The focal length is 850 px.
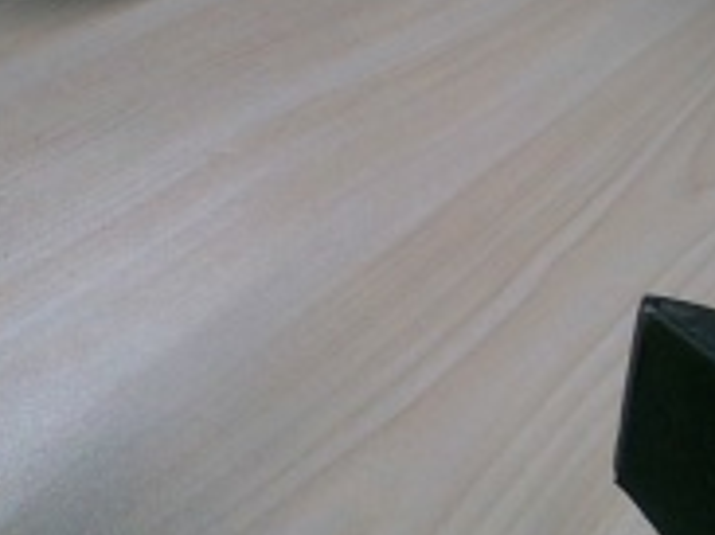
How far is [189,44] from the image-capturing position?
19.3 centimetres

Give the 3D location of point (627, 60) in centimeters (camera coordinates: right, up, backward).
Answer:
(7.4, 5.8, -25.4)

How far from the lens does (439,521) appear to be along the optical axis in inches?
6.15

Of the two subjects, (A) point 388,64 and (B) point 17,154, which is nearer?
(B) point 17,154

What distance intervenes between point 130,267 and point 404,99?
86 millimetres

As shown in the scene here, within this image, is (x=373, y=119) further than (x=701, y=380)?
Yes

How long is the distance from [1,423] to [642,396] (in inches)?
3.81

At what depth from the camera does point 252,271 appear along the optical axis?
0.551ft

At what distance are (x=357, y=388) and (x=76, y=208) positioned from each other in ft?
0.21

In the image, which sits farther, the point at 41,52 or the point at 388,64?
the point at 388,64

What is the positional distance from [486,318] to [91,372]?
3.32 inches

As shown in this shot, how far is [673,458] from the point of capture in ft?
0.30

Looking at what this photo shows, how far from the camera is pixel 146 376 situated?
0.15 metres

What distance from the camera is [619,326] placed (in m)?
0.20

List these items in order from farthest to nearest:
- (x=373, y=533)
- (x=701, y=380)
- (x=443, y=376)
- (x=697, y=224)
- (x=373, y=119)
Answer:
(x=697, y=224), (x=373, y=119), (x=443, y=376), (x=373, y=533), (x=701, y=380)

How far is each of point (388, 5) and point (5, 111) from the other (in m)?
0.11

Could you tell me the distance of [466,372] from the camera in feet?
0.58

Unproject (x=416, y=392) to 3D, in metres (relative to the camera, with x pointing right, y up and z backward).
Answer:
(0.011, -0.024, -0.169)

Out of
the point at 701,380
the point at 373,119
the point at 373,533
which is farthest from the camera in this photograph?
the point at 373,119

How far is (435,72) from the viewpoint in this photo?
22.1 centimetres

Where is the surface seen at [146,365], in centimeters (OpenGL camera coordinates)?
(-3.8, -1.8, -14.9)

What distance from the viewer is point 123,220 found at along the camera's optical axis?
6.38 inches
